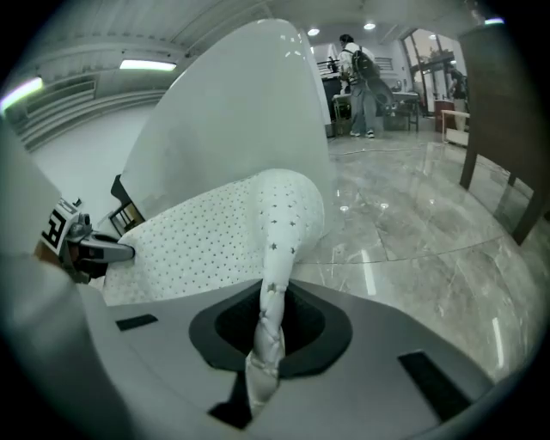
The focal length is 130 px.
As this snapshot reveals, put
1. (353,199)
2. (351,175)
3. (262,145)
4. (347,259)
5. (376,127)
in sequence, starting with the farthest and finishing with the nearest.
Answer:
(376,127) → (351,175) → (353,199) → (347,259) → (262,145)

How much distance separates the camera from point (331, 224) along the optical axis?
16.16 inches

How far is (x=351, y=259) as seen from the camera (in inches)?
12.46

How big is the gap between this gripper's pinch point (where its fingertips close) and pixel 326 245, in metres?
0.319

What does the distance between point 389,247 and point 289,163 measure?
357mm

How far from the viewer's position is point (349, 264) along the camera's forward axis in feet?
1.008

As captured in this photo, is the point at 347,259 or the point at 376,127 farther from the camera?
the point at 376,127

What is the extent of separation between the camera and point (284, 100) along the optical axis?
206 mm

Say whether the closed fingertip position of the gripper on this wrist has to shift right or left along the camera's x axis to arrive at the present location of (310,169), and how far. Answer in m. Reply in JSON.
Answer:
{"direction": "right", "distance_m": 0.087}

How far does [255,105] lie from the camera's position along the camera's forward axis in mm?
217

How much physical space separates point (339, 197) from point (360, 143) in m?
1.370

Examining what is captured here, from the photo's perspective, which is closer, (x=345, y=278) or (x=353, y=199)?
(x=345, y=278)

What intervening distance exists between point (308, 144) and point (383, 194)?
0.450 meters

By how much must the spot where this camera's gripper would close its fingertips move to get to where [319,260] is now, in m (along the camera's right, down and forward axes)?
(0.126, 0.069, 0.241)

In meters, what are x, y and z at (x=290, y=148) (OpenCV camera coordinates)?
(0.031, -0.152, 0.266)

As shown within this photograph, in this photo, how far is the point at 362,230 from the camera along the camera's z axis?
37.7cm

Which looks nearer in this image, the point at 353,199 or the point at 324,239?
the point at 324,239

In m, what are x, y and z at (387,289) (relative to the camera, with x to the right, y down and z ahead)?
(0.248, 0.161, 0.219)

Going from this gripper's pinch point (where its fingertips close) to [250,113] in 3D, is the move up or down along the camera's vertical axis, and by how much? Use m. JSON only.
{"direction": "up", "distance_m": 0.271}

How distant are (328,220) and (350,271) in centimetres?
16.6

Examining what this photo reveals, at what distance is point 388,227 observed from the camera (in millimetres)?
347

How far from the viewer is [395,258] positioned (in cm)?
26.5

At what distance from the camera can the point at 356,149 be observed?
3.589 feet

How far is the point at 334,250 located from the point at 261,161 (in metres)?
0.315

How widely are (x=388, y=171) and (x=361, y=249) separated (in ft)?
2.046

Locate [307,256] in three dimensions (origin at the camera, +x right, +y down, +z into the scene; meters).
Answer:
(0.090, 0.116, 0.373)

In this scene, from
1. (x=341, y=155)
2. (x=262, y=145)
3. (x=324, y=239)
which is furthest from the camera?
(x=341, y=155)
